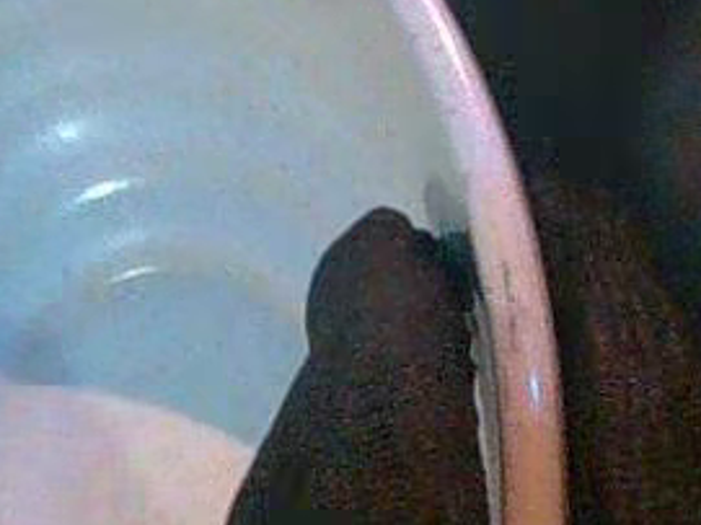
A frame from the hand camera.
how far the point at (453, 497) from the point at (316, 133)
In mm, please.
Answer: About 68 millimeters, straight-line.
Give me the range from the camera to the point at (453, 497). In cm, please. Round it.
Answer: Approximately 6 centimeters.
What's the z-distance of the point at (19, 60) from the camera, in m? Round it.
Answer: Around 0.15 meters.
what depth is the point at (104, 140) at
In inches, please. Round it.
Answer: Depth: 6 inches.
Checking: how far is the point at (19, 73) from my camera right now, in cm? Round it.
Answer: Its depth is about 15 centimeters.
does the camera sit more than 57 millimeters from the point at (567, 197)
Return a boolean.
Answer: True
